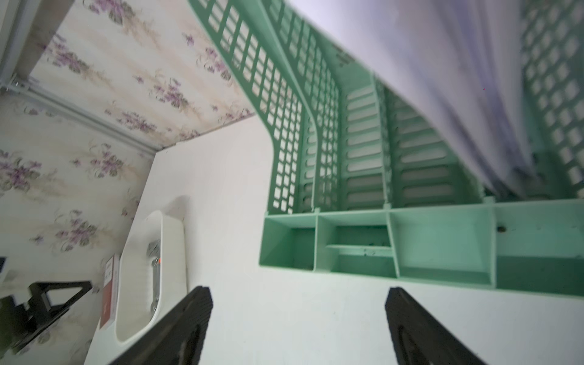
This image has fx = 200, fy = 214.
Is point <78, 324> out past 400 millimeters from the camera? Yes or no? Yes
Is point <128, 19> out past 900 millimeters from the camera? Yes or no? No
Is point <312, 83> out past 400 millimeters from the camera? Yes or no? No
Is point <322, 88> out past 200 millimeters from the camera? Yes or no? Yes
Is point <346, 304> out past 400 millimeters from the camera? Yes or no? No
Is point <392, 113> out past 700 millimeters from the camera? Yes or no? No
